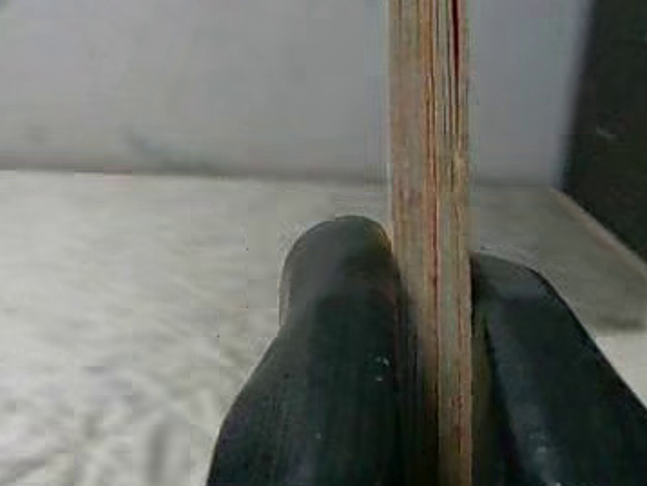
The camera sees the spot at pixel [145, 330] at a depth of nine hundred twenty-two millimetres.
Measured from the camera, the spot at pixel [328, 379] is sixty-four millimetres away.
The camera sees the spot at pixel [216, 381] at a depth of eight hundred thirty-four millimetres.
